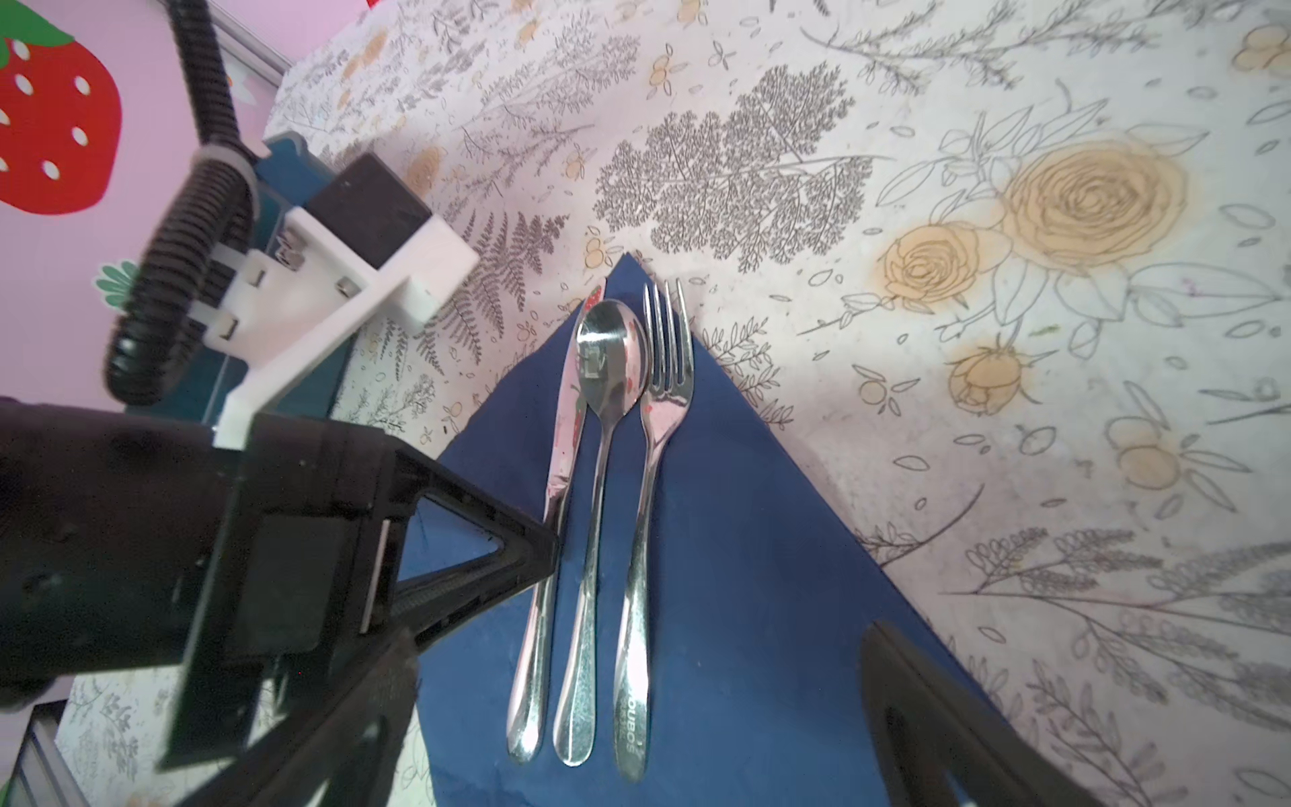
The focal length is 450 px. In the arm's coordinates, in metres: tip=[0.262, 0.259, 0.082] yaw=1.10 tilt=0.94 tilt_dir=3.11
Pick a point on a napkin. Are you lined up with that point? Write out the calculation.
Napkin: at (768, 590)
Going straight down, the gripper lands at: (734, 622)
Offset right in the picture ≈ 0.013 m
Offset up in the picture ≈ 0.010 m
Picture right, in the arm's axes = (cos(yaw), sin(yaw)) = (cos(1.10), sin(1.10)) = (0.454, 0.891)
Picture up, in the arm's axes = (-sin(yaw), cos(yaw)) = (-0.891, 0.454)
Move = offset right · picture right + offset up · picture up = 0.013 · (0.454, 0.891) + 0.010 · (-0.891, 0.454) = (-0.003, 0.016) m
Goal = tip + move = (0.262, 0.259) + (-0.003, 0.016) = (0.259, 0.275) m
Distance to move = √((-0.003)² + 0.016²) = 0.016 m
Lined up (within 0.02 m)? 0.016 < 0.02, so yes
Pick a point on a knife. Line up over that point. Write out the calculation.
Knife: at (526, 710)
Going straight down, the gripper lands at: (734, 622)
Offset right in the picture ≈ -0.086 m
Offset up in the picture ≈ -0.032 m
Picture right, in the arm's axes = (cos(yaw), sin(yaw)) = (cos(1.10), sin(1.10)) = (0.454, 0.891)
Picture up, in the arm's axes = (-sin(yaw), cos(yaw)) = (-0.891, 0.454)
Move = offset right · picture right + offset up · picture up = -0.086 · (0.454, 0.891) + (-0.032) · (-0.891, 0.454) = (-0.011, -0.091) m
Goal = tip + move = (0.262, 0.259) + (-0.011, -0.091) = (0.251, 0.168) m
Distance to move = √((-0.011)² + (-0.091)²) = 0.092 m
Lined up already (within 0.02 m)? 0.092 ≥ 0.02, so no
